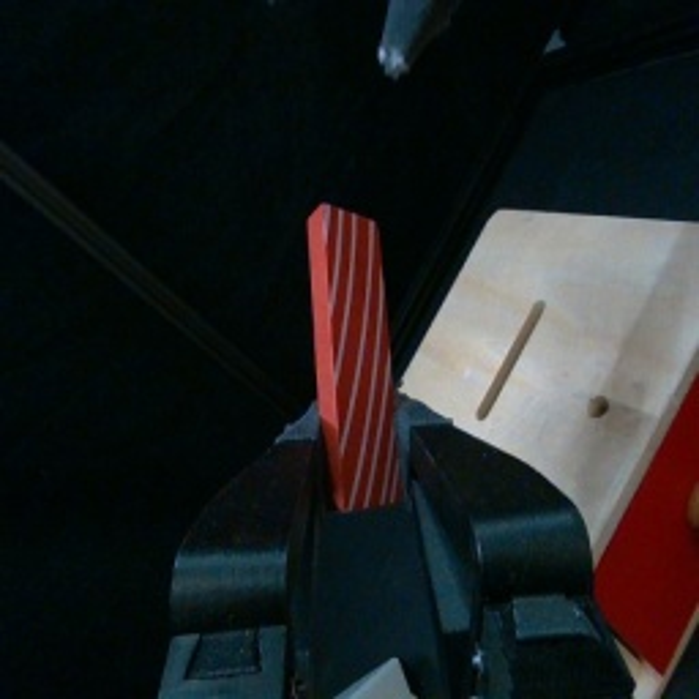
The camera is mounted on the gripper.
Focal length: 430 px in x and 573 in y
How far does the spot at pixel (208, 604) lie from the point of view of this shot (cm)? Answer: 6.9 centimetres
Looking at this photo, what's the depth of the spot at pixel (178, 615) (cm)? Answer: 6.9 centimetres
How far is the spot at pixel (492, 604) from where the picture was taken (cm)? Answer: 7.1 centimetres
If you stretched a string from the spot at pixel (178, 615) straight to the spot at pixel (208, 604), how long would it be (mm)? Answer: 5 millimetres
